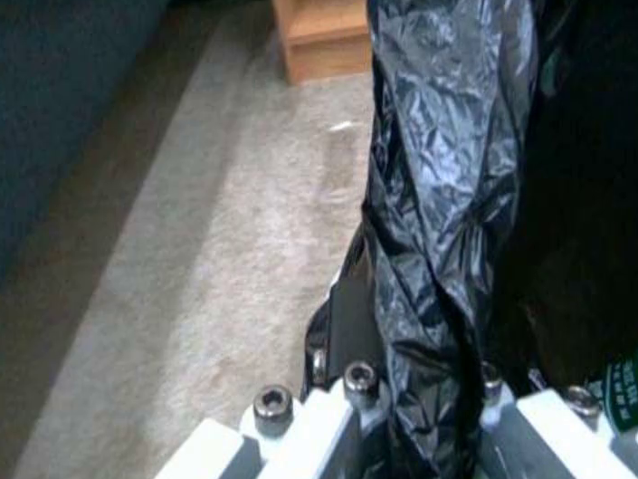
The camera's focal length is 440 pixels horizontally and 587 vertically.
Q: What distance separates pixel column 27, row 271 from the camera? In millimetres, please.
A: About 711 millimetres from the camera.
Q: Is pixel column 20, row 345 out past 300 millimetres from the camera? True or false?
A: true
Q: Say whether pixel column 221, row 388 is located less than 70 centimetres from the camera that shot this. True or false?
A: true
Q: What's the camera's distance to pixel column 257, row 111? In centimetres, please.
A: The depth is 83.2 centimetres.
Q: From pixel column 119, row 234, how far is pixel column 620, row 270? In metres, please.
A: 0.681 metres
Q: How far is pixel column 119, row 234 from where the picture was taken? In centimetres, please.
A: Roughly 71.2 centimetres.
